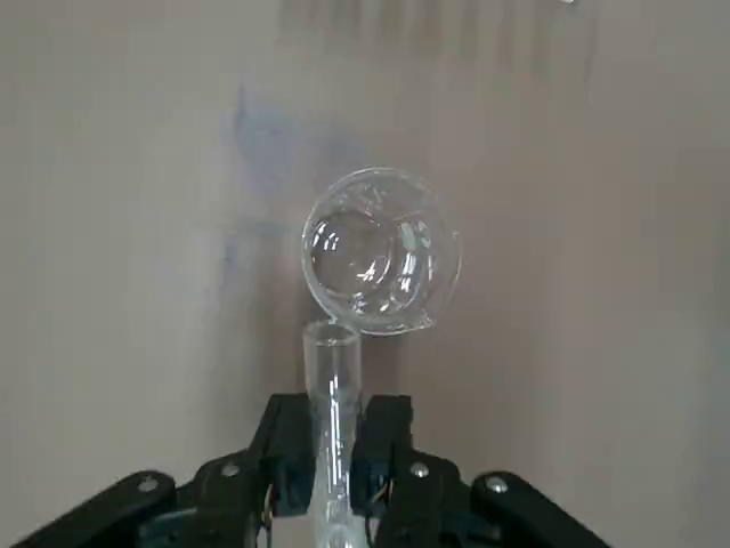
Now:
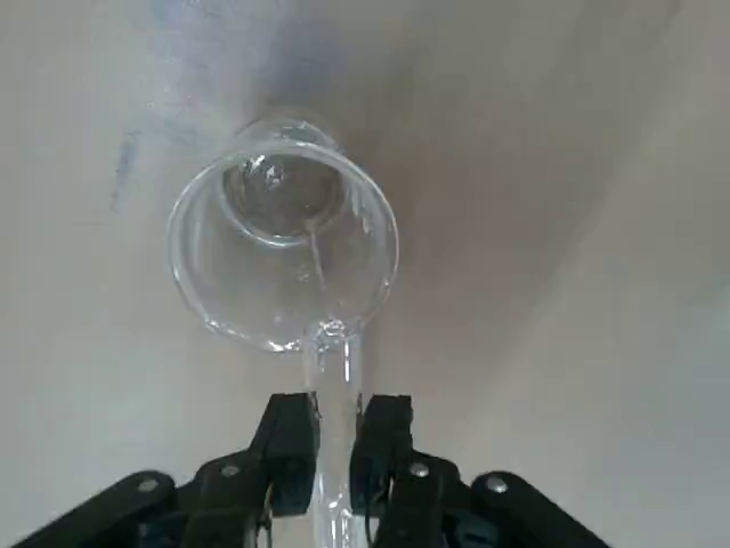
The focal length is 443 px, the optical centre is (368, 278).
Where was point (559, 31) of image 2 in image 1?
[516, 106]
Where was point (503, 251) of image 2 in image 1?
[533, 270]
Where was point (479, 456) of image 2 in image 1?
[583, 485]
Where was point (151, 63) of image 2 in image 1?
[245, 183]
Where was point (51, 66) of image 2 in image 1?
[179, 200]
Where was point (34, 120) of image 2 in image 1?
[166, 240]
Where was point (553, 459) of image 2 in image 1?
[658, 476]
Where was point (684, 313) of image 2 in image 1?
[707, 294]
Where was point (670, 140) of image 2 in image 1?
[625, 159]
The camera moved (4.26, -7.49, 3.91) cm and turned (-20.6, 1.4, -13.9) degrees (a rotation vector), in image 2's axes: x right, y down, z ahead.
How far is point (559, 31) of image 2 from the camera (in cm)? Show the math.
Match in image 1: (516, 106)
Lens distortion: small
Without the rotation = (516, 106) rotated by (20.6, -1.4, 13.9) degrees = (603, -59)
Disparity in y = -59 - 31 = -90 px
Pixels from centre = -59 - 278 = -337 px
Depth = (focal length * move down - pixels from centre * move ahead) / disparity = (443 * (-7.49) - (-337) * 3.91) / (-90) = (-3318.07 - (-1317.67)) / (-90) = -2000.4 / (-90) = 22.2 cm
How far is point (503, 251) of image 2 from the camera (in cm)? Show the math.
Match in image 1: (533, 270)
Lens distortion: small
Without the rotation = (533, 270) rotated by (20.6, -1.4, 13.9) degrees = (547, 147)
Disparity in y = 147 - 251 = -104 px
Pixels from centre = 147 - 278 = -131 px
Depth = (focal length * move down - pixels from centre * move ahead) / disparity = (443 * (-7.49) - (-131) * 3.91) / (-104) = (-3318.07 - (-512.21)) / (-104) = -2805.86 / (-104) = 27.0 cm
